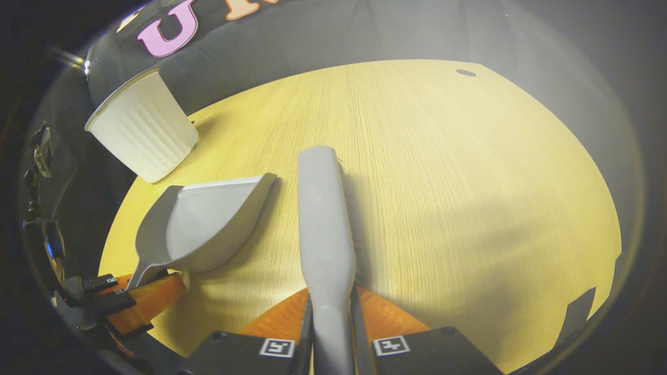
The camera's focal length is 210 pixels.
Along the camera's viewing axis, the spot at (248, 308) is 13.4 cm out.
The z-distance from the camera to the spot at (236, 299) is 14.1 cm.
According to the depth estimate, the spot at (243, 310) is 13.3 cm from the camera.
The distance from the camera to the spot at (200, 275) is 16.1 cm.
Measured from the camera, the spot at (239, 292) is 14.5 cm away.
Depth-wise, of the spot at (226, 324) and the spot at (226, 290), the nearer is the spot at (226, 324).
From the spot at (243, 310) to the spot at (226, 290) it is 2.9 cm.
